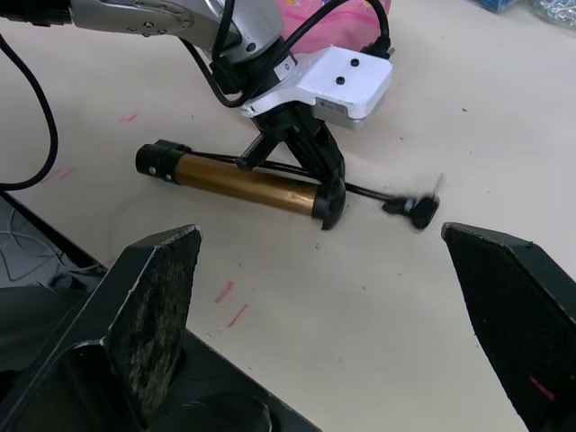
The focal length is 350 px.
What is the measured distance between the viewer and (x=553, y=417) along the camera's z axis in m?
0.06

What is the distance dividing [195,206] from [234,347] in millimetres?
123

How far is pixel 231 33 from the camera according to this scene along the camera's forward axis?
0.727 ft

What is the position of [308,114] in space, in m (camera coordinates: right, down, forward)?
(0.014, -0.069, 0.247)

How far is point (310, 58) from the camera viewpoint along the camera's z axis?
239 millimetres

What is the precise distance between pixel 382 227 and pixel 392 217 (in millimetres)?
15

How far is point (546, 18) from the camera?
503mm

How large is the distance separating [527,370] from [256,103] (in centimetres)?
21.4

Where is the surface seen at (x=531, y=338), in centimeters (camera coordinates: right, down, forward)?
(4.6, 2.4, 6.7)

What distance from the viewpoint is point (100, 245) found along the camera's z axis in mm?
282

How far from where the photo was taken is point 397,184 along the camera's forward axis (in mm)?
322

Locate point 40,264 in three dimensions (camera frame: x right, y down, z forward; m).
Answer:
(-0.738, 0.148, 1.044)

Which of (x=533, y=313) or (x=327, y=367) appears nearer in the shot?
(x=533, y=313)

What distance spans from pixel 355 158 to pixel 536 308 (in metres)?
0.28

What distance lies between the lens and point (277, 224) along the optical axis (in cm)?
29.7

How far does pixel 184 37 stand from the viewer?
22.7cm

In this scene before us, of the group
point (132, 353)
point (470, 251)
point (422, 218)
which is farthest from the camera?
point (422, 218)

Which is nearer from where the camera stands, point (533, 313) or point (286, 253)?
point (533, 313)

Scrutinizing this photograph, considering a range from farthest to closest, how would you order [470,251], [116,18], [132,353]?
[116,18], [470,251], [132,353]

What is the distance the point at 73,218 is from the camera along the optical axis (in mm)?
294

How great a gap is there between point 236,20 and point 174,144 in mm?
133

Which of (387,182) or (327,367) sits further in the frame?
(387,182)

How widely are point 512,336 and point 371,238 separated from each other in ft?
0.73
